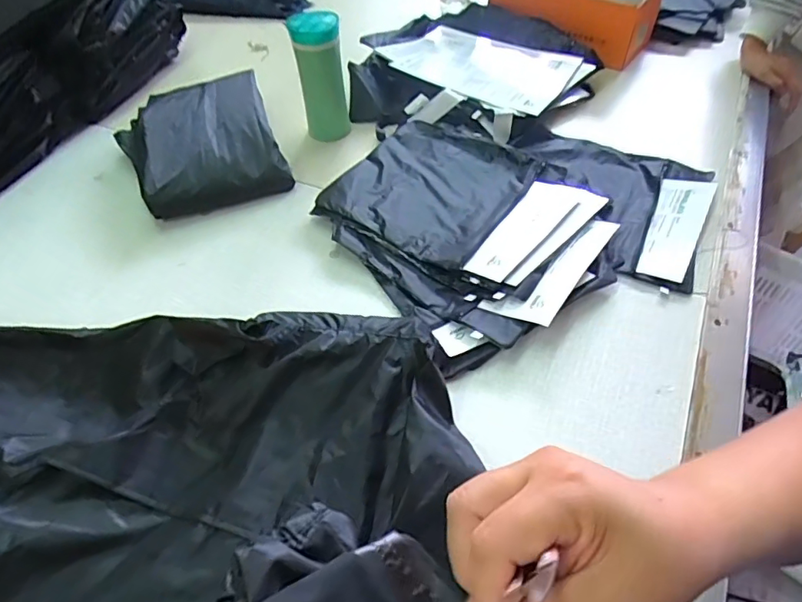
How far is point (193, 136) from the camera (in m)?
0.801
